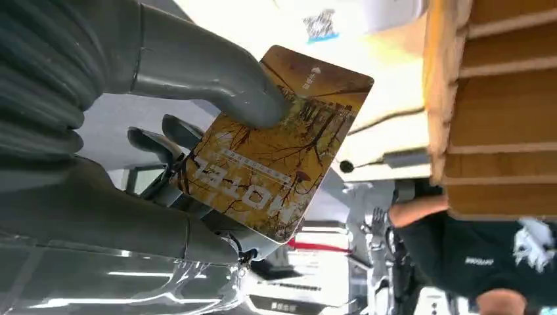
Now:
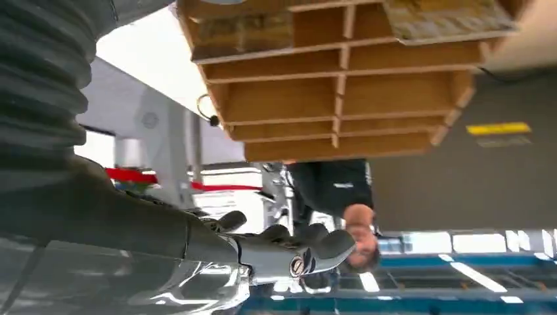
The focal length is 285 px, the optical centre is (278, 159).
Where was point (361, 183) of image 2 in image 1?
[506, 262]
